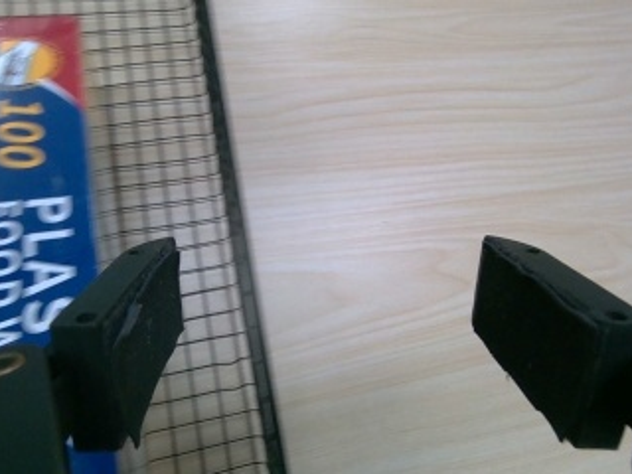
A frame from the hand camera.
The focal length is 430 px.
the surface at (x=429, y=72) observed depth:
303 millimetres.
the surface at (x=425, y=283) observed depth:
264 millimetres.
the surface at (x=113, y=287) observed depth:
75 millimetres.
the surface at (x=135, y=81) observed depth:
251 millimetres.
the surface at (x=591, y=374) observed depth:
71 millimetres.
